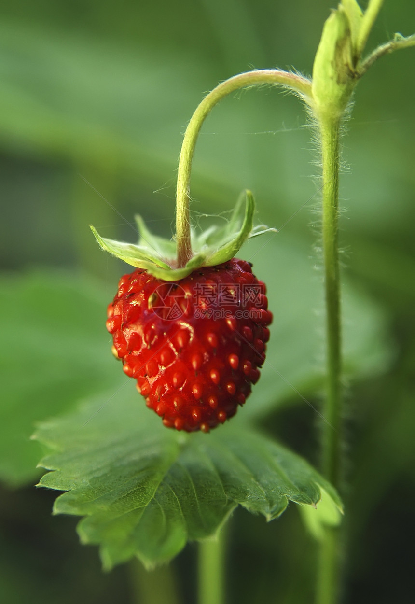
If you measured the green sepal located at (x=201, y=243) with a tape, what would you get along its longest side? I'd put the green sepal located at (x=201, y=243) at 1.5 centimeters.
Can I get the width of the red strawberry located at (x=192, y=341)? My estimate is 1.4 centimeters.
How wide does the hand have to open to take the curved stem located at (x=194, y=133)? I'd say 0.1 centimeters.
